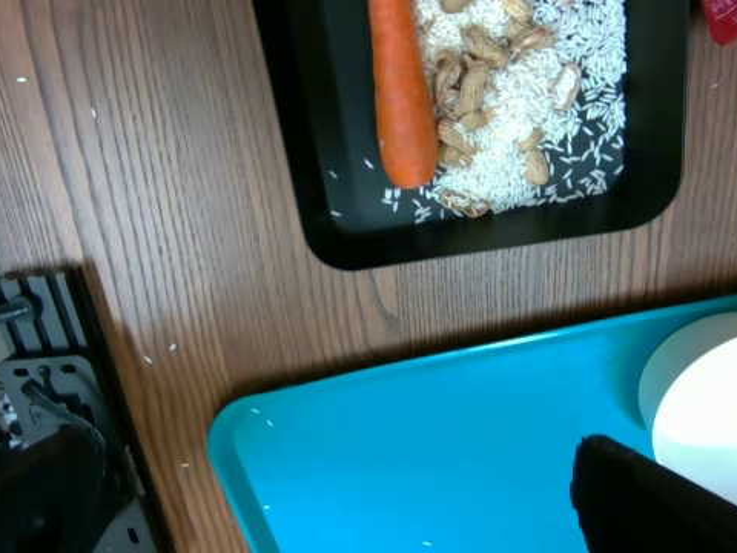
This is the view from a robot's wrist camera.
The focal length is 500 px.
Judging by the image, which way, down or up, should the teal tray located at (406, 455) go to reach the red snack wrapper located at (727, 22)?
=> Up.
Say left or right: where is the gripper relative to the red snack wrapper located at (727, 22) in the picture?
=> Left.
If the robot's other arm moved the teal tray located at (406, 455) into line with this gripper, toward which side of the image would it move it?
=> Left.
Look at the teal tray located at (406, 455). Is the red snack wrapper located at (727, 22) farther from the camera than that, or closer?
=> Closer.
